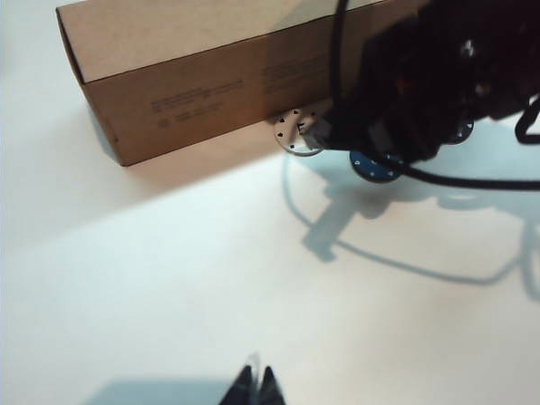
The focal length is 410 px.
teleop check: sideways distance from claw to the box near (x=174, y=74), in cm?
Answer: It comes to 6 cm left.
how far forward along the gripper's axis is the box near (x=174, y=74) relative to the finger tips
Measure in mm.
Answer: About 161 mm.
